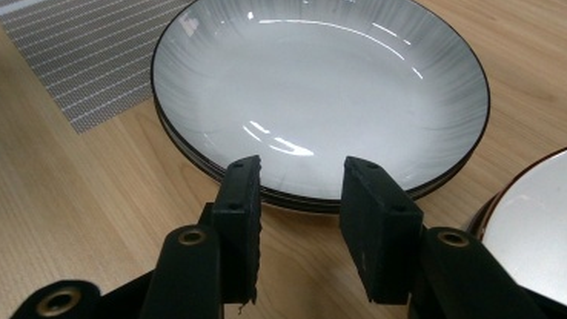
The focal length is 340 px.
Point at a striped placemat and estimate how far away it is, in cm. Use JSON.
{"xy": [85, 29], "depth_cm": 25.1}
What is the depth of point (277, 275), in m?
0.155
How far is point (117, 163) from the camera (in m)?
0.186
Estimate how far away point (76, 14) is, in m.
0.261
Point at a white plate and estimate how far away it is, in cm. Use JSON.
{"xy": [311, 74], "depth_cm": 21.5}
